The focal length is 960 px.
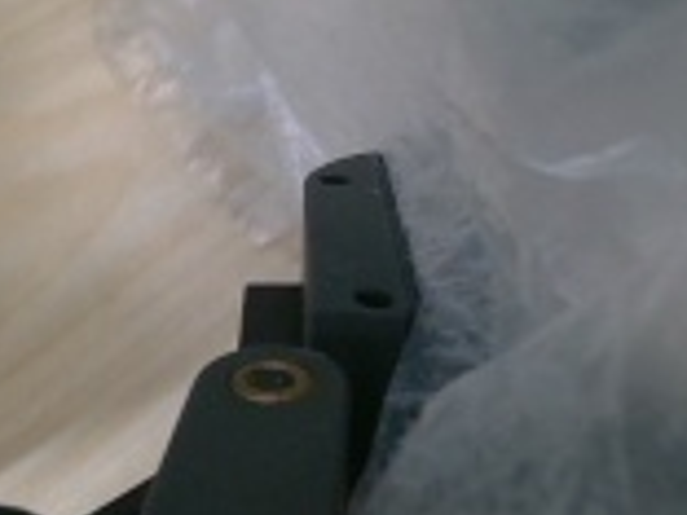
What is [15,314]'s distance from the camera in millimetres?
151

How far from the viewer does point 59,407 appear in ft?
0.478

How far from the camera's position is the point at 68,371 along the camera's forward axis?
148 millimetres

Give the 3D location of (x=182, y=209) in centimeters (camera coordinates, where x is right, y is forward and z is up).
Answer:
(-2.7, 15.6, 0.8)

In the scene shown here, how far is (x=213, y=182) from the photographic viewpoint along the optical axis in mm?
158

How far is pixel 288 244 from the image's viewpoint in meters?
0.151

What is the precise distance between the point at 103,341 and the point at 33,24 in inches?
2.43

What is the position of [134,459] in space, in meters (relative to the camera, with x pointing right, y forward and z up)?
(-0.032, 0.143, -0.030)

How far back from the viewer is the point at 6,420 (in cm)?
14.5

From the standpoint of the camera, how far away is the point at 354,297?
87mm

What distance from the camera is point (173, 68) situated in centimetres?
16.3

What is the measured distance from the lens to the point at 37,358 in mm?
148

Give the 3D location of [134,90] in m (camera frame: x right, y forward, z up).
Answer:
(-0.037, 0.164, 0.029)

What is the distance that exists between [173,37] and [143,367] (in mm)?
58
